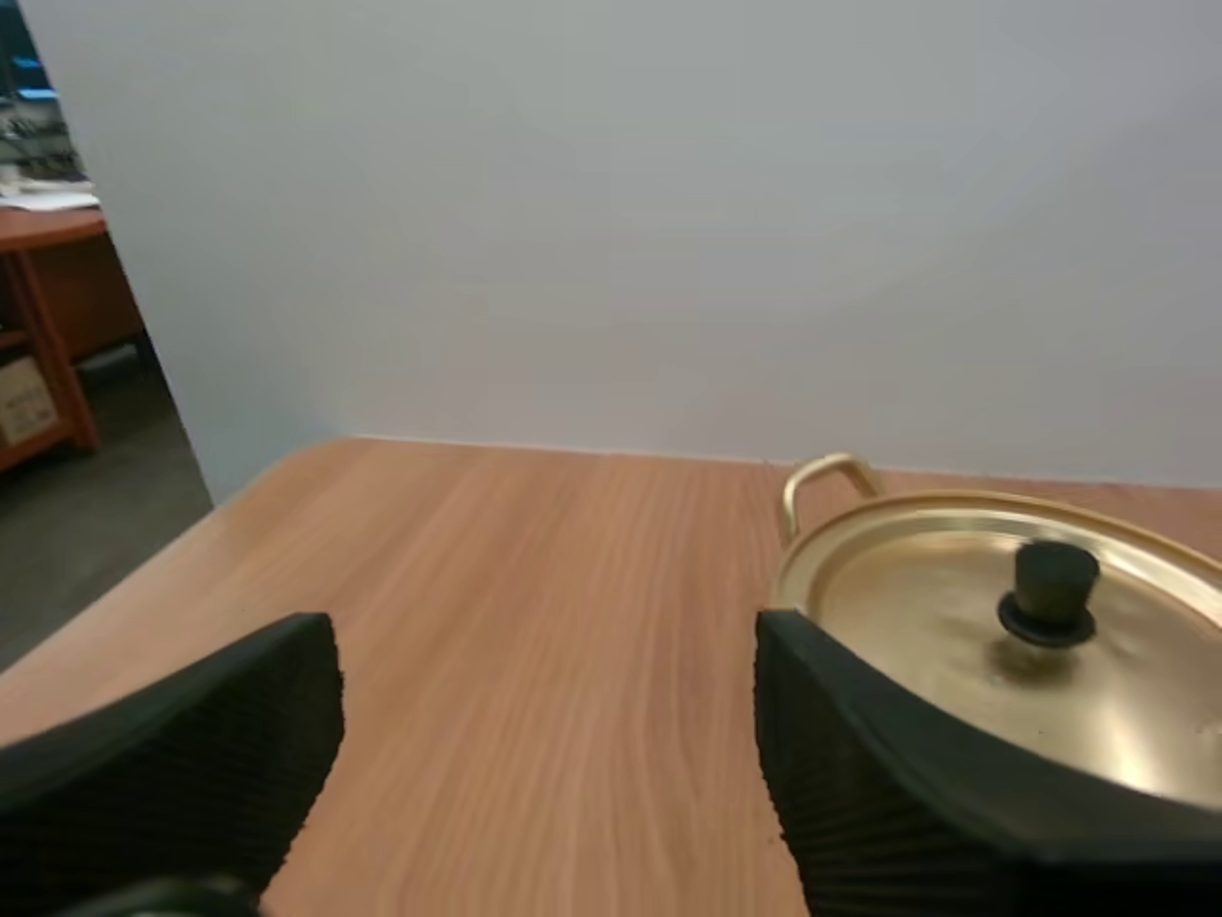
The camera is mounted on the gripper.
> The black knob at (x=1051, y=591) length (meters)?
Somewhere around 0.032 m.
